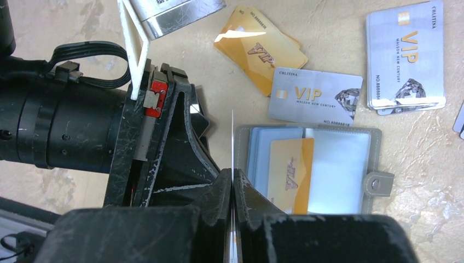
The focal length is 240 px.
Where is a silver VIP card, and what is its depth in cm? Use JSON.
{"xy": [314, 96], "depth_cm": 24.3}
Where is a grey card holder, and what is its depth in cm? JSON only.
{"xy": [348, 182], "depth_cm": 24.3}
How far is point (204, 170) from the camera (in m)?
0.178
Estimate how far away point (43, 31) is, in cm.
38.7
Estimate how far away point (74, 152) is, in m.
0.131
